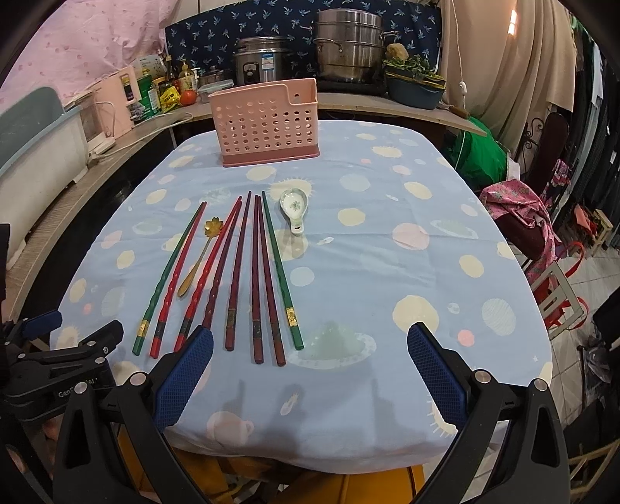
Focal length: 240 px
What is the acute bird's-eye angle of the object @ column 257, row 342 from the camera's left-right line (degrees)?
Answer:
~81 deg
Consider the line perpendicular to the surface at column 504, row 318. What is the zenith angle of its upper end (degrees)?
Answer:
~0 deg
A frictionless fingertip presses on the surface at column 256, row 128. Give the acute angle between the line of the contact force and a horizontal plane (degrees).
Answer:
~0 deg
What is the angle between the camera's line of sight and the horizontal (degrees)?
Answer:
~48 deg
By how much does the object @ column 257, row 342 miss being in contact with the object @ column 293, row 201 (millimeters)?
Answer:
~30 mm
